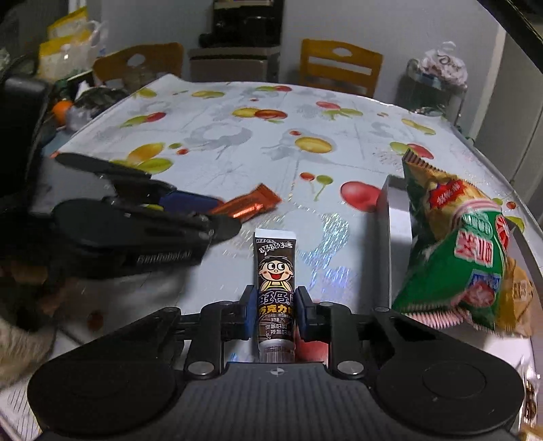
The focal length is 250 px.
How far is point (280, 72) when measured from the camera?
1282 mm

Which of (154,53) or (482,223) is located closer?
(482,223)

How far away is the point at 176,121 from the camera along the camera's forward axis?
0.399m

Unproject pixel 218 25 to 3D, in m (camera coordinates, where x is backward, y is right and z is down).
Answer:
(-1.032, -0.332, -1.159)

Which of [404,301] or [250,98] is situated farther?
[250,98]

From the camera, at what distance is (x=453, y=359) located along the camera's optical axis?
0.050 metres

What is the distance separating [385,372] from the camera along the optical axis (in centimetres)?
5.2

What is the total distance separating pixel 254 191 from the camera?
241 mm

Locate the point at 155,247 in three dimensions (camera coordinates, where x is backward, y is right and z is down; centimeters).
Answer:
(-10.8, -5.6, 0.7)

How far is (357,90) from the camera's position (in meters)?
1.172

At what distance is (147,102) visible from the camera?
0.498 m

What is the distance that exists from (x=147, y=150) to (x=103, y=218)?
0.273m

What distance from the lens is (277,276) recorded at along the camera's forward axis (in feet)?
0.489

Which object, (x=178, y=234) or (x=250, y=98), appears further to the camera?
(x=250, y=98)

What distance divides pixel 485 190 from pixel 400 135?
19.5 cm

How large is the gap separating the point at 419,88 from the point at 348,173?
1.275m

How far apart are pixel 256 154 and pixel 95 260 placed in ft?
0.867

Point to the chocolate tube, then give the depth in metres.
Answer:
(275,281), 0.147 metres

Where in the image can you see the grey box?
(394, 244)
